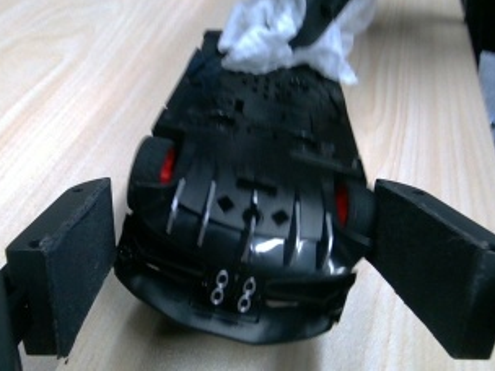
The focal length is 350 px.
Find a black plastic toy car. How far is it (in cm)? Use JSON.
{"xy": [245, 244], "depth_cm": 7.7}
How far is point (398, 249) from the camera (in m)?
0.077
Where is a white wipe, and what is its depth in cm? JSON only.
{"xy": [266, 18], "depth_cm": 13.7}
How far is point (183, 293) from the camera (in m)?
0.082
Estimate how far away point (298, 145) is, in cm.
9.5
